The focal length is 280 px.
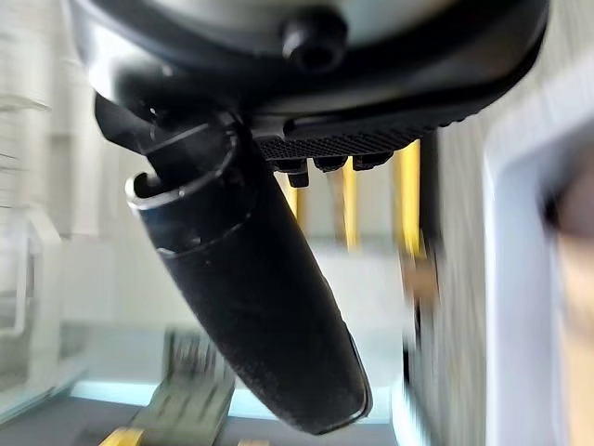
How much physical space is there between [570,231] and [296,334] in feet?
1.446

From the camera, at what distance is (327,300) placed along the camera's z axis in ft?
0.268

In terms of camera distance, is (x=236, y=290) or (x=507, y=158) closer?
(x=236, y=290)

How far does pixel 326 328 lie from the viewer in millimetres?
79

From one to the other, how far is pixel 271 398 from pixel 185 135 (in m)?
0.077

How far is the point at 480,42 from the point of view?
50mm

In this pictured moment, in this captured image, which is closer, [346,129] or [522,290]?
[346,129]

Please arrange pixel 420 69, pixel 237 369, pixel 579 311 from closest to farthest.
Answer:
pixel 420 69 < pixel 237 369 < pixel 579 311

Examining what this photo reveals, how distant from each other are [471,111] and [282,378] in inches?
3.32

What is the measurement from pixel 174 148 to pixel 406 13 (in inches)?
1.99

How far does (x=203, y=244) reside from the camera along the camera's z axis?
6.4 centimetres

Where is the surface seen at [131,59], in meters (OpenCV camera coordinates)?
(-0.030, -0.031, 0.050)

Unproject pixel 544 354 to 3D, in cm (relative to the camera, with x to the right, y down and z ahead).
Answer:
(36.4, 17.9, 40.0)

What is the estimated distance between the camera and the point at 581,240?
0.330 m

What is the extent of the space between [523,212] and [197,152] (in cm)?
49.4

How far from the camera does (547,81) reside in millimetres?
402

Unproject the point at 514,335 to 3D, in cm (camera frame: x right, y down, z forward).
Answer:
(32.8, 15.6, 41.3)

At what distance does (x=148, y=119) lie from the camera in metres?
0.061

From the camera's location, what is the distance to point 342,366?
8.7 cm

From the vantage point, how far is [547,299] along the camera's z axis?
397 millimetres

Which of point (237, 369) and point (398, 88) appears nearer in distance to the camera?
point (398, 88)

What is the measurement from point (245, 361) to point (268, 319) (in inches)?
0.64

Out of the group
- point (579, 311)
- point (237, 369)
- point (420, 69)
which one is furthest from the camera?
point (579, 311)
